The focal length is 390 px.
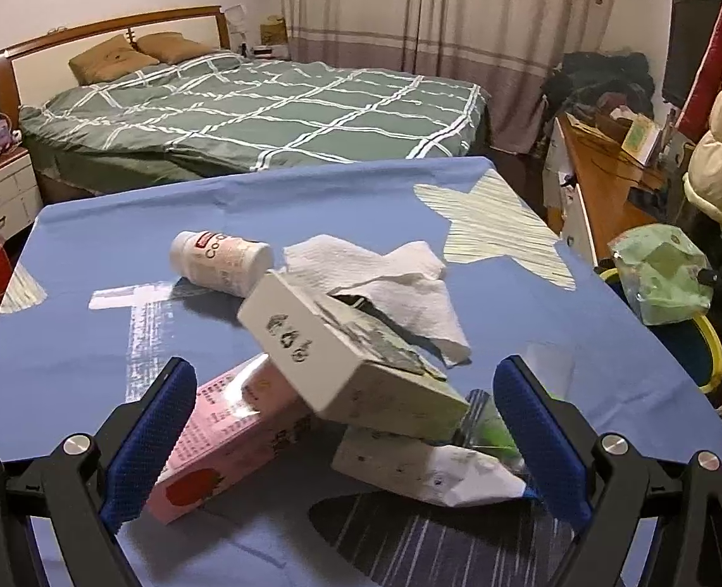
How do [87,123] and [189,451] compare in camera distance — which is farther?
[87,123]

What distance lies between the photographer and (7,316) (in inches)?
9.86

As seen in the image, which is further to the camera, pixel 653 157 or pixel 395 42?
pixel 395 42

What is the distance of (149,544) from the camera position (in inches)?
6.10

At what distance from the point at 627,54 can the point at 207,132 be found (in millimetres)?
2846

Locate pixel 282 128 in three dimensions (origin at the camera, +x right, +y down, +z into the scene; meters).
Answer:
(-0.246, -0.520, 1.137)

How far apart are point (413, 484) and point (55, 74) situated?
7.913 ft

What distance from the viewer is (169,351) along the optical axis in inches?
10.19

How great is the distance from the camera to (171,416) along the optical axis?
94 millimetres

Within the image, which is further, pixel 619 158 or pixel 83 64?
pixel 83 64

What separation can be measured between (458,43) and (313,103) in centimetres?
178.3

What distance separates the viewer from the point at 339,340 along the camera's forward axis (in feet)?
0.503

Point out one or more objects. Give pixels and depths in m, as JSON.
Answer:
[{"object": "small white bottle", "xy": [221, 263], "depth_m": 0.282}, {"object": "crumpled paper towel", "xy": [388, 285], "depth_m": 0.293}, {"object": "pink carton", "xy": [224, 437], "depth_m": 0.166}, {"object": "white box", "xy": [344, 368], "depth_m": 0.148}]

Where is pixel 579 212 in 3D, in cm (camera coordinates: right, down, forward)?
(64.0, -22.1, 99.2)

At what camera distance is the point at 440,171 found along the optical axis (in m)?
0.494

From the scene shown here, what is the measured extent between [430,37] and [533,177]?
1.321 meters

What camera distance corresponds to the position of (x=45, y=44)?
1.229 m

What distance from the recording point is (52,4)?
115.4 centimetres
